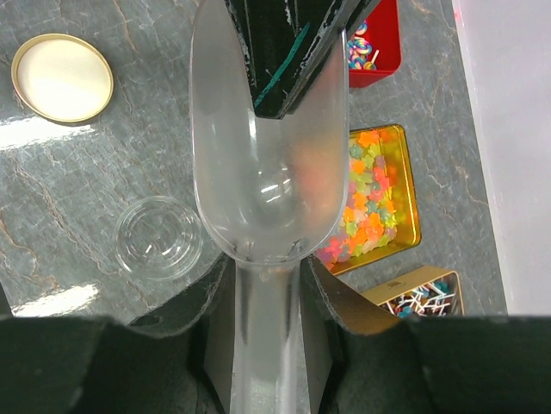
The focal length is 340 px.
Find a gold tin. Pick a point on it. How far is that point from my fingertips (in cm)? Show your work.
Where the fingertips would meet: at (269, 255), depth ≈ 14.9 cm
Gold tin: at (50, 36), depth ≈ 32.6 cm
Ahead = object depth - fingertip depth = 32.6 - 14.9 = 17.7 cm
Right of the fingertips ≈ -21.7 cm
Down from the fingertips ≈ -18.8 cm
Straight-line distance = sqrt(ahead^2 + right^2 + down^2) = sqrt(17.7^2 + (-21.7)^2 + (-18.8)^2) = 33.7 cm
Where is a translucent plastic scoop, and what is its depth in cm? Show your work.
Position in the image: (270, 176)
Edges: (198, 206), (343, 206)
Size in pixels = 343 - 198 = 145 px
Actual size ≈ 5.7 cm
Distance = focal length * actual size / size in pixels = 340 * 5.7 / 145 = 13.4 cm
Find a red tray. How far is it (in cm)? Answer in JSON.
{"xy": [383, 26], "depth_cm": 45.6}
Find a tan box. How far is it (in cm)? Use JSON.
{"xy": [389, 291], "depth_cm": 46.9}
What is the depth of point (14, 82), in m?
0.32
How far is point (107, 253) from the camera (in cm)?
35.3
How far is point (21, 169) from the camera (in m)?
0.32
